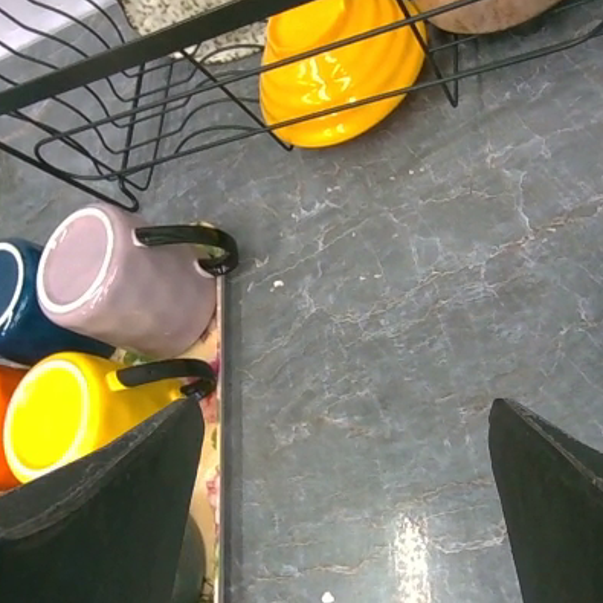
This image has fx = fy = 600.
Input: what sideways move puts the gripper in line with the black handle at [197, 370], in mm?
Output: left: 95 mm
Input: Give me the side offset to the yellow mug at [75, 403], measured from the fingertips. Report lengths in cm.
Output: left: 15.7 cm
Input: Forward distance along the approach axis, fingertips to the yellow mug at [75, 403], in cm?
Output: 10.9 cm
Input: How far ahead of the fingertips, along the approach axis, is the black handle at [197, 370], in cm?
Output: 14.5 cm
